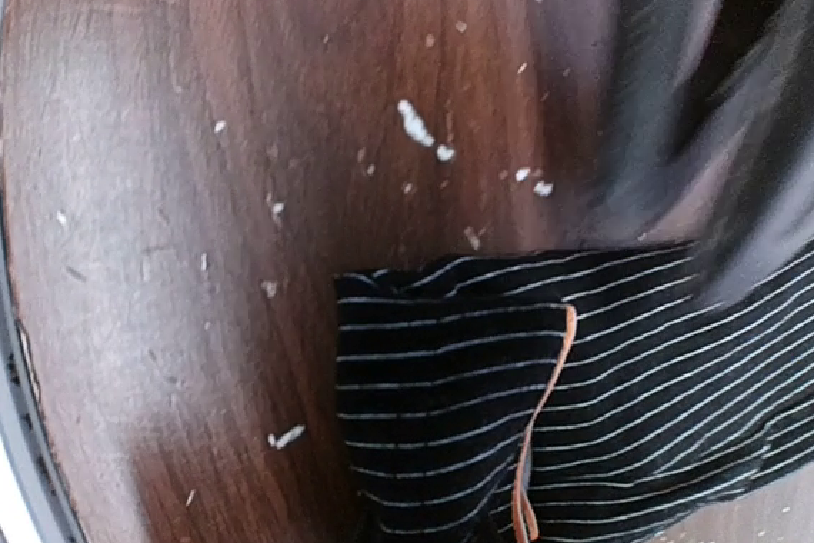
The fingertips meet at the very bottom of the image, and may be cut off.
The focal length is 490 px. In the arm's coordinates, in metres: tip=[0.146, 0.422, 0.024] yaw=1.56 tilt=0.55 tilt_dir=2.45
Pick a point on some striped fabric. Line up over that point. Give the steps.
Striped fabric: pixel (681, 407)
Spot straight below the gripper: (405, 491)
Error right in the image ~ 0.087 m
Error up in the image ~ 0.007 m
Image right, in the arm's axes = (cos(yaw), sin(yaw)) = (cos(1.56), sin(1.56)) = (0.011, 1.000)
Image up, in the arm's axes = (-sin(yaw), cos(yaw)) = (-1.000, 0.011)
Move = error right * image right + error up * image up = 0.087 * (0.011, 1.000) + 0.007 * (-1.000, 0.011) = (-0.006, 0.087) m
New position = tip + move = (0.146, 0.422) + (-0.006, 0.087) = (0.140, 0.509) m
Distance to move = sqrt((-0.006)**2 + 0.087**2) = 0.087 m
Lined up before moving (within 0.02 m)? 0.087 >= 0.02, so no
